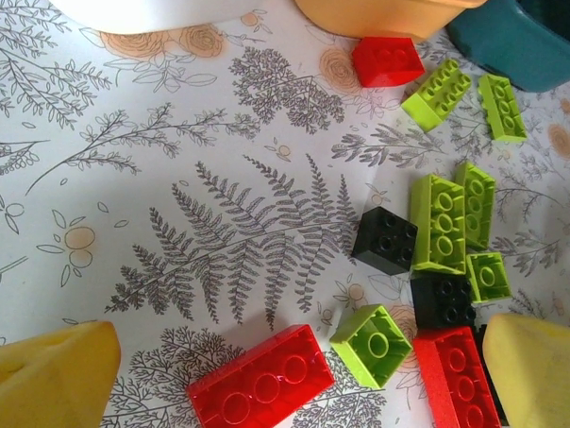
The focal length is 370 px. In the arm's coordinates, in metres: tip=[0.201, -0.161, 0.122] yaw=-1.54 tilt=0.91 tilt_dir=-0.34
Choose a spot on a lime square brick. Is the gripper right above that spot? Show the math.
Lime square brick: pixel (374, 345)
Going straight down, the gripper lands at: (210, 341)
Error right in the image ≈ 0.088 m
Error up in the image ≈ -0.003 m
Image right, in the arm's axes = (cos(yaw), sin(yaw)) = (cos(-1.54), sin(-1.54)) = (0.031, -1.000)
Image up, in the arm's axes = (-sin(yaw), cos(yaw)) = (1.000, 0.031)
Move = error right × image right + error up × image up = 0.088 × (0.031, -1.000) + (-0.003) × (1.000, 0.031) = (0.000, -0.088) m
New position = tip + move = (0.201, -0.161) + (0.000, -0.088) = (0.201, -0.249) m
Distance to move = √(0.000² + (-0.088)²) = 0.088 m
Lined up (within 0.02 m)? 0.088 ≥ 0.02, so no
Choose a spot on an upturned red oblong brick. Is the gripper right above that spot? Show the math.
Upturned red oblong brick: pixel (262, 376)
Going straight down, the gripper lands at: (210, 341)
Error right in the image ≈ 0.021 m
Error up in the image ≈ -0.016 m
Image right, in the arm's axes = (cos(yaw), sin(yaw)) = (cos(-1.54), sin(-1.54)) = (0.031, -1.000)
Image up, in the arm's axes = (-sin(yaw), cos(yaw)) = (1.000, 0.031)
Move = error right × image right + error up × image up = 0.021 × (0.031, -1.000) + (-0.016) × (1.000, 0.031) = (-0.015, -0.021) m
New position = tip + move = (0.201, -0.161) + (-0.015, -0.021) = (0.186, -0.182) m
Distance to move = √((-0.015)² + (-0.021)²) = 0.026 m
Lined up (within 0.02 m)? 0.026 ≥ 0.02, so no
